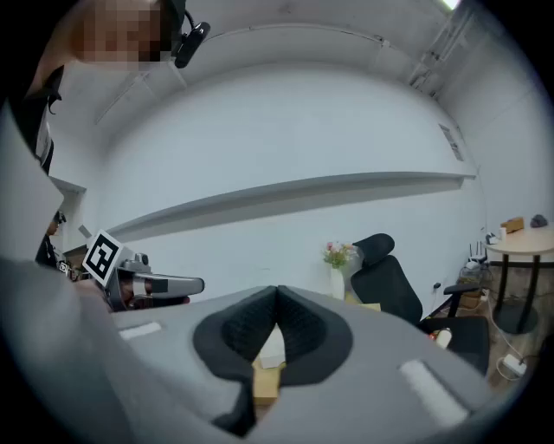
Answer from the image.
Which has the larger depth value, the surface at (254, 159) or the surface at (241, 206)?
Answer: The surface at (241, 206)
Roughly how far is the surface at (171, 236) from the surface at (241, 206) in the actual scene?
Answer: Approximately 66.5 cm
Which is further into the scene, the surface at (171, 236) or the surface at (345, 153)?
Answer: The surface at (171, 236)
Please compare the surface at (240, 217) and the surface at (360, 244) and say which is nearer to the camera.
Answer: The surface at (360, 244)
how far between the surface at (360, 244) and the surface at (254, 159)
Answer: Approximately 85.1 cm
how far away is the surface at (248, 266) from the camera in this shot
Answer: Approximately 86.0 cm
